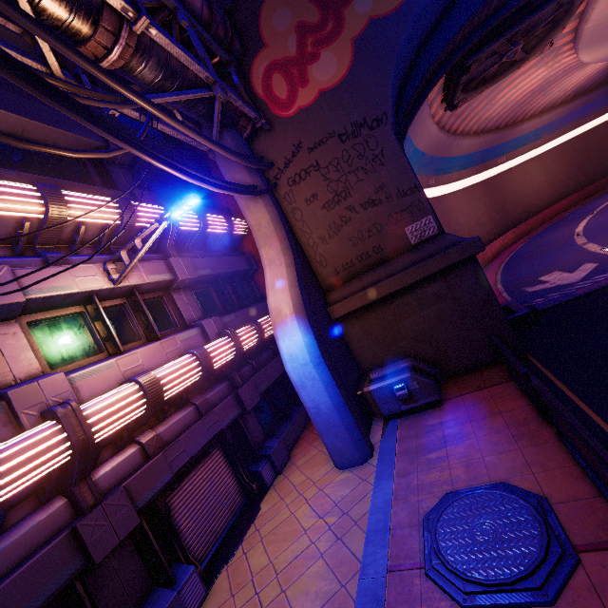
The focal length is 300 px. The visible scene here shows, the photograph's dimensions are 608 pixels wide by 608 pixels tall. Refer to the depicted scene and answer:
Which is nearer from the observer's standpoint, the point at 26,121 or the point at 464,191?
the point at 26,121

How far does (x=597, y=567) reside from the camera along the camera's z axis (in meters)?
3.74

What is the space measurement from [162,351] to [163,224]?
3.30 meters

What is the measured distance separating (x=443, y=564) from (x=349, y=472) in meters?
3.60

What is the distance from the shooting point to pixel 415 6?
917 cm

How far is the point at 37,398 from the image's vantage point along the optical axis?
5250 mm

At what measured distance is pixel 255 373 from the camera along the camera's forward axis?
1123 centimetres

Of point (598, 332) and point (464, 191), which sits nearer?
point (598, 332)

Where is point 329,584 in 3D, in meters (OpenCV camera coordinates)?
(0.44, 4.85, 5.25)

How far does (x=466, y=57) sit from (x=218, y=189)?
1385 cm

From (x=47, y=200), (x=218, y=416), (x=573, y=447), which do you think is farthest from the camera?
(x=218, y=416)

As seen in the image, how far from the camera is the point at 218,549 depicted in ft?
24.8

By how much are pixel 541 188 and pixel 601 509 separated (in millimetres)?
44646

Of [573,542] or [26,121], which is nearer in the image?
[573,542]

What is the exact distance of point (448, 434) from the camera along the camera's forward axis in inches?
296

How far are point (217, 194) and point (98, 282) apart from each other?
885 centimetres

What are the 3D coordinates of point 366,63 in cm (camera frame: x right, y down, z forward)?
(202, -781, 986)

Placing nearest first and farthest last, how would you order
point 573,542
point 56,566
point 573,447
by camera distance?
point 573,542 < point 56,566 < point 573,447

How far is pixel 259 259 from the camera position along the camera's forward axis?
1457 centimetres

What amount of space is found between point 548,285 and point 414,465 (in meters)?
13.1

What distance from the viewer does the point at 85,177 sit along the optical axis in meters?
9.20

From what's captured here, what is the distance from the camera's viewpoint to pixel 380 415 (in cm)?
945

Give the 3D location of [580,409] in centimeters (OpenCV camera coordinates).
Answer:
(592, 226, 650)
